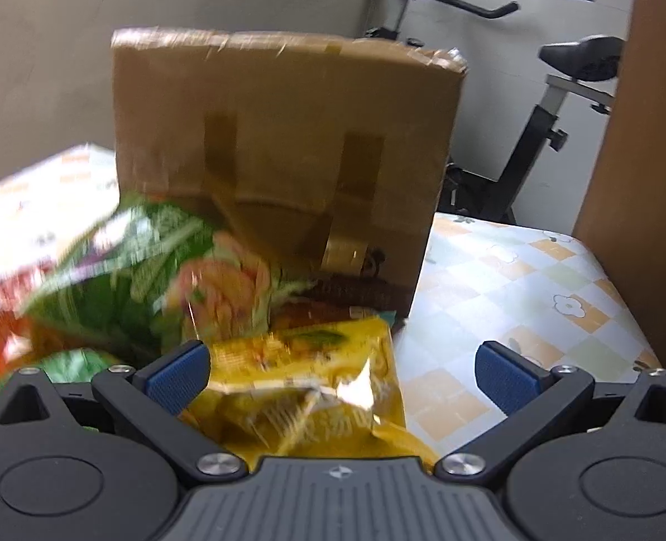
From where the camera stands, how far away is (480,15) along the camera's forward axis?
1.108 m

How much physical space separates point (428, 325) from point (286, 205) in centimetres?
16.7

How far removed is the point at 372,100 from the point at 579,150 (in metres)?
1.052

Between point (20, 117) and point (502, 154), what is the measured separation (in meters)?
1.556

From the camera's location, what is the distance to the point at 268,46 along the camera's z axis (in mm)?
268

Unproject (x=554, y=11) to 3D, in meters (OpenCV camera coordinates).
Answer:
(0.682, -0.782, 0.958)

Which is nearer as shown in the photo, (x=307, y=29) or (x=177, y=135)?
(x=177, y=135)

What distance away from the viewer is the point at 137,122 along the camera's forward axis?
32.0cm

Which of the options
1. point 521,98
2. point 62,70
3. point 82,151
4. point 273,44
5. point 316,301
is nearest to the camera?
point 273,44

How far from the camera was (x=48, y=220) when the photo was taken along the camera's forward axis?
0.460 m

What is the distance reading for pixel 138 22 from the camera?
1020 mm

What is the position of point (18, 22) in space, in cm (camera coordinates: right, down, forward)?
(-92.3, -69.3, 77.9)

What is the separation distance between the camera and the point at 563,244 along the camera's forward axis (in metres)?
0.548

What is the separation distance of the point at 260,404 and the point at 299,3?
155.6 centimetres

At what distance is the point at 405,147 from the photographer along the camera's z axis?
28.8cm

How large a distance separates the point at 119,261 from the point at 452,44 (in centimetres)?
143.2

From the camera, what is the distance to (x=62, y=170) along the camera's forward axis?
602 millimetres

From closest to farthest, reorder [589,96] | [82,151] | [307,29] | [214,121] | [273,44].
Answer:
[273,44] < [214,121] < [82,151] < [589,96] < [307,29]

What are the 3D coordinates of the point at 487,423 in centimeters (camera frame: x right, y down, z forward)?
(11.3, 11.5, 28.0)

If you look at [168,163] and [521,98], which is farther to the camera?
[521,98]

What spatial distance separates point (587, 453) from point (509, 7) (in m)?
1.345

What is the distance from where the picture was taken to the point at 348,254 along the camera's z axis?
0.963 ft

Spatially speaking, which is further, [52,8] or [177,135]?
[52,8]
